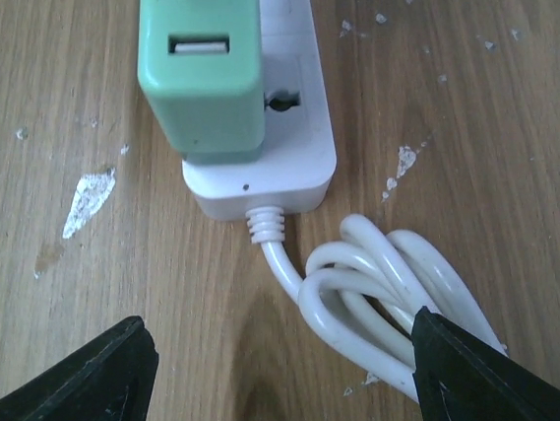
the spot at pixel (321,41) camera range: 166 mm
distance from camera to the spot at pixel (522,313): 142 mm
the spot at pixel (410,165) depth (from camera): 154 mm
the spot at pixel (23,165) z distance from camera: 149 mm
